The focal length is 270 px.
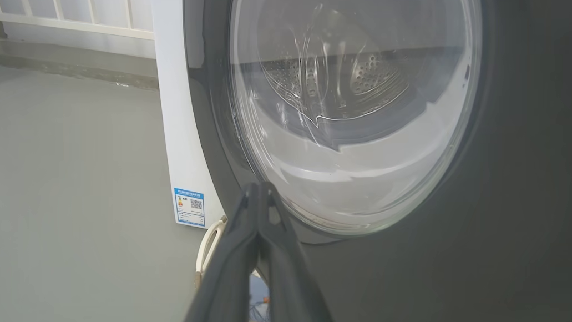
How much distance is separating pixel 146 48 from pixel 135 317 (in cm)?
113.4

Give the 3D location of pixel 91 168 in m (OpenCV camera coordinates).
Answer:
(-0.565, 0.024, 0.755)

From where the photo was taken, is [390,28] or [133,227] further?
[133,227]

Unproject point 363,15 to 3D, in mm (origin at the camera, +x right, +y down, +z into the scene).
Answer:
(110, -208, 387)

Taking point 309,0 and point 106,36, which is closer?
point 309,0

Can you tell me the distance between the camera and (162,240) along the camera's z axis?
0.617 meters

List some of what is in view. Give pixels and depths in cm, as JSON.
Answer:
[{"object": "blue sticker", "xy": [188, 206], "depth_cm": 59.7}]

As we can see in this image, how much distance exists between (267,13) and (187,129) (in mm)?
240

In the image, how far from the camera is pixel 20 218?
1.948ft

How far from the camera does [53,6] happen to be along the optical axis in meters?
1.087

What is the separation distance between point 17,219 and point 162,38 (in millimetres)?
578

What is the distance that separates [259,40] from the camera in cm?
39.8

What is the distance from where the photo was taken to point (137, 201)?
68.9cm

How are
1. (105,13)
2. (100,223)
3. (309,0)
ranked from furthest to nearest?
(105,13) → (100,223) → (309,0)

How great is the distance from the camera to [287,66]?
434 millimetres

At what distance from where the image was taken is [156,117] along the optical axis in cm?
101.3

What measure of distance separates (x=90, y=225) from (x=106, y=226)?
36mm

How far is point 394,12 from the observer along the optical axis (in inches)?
14.71
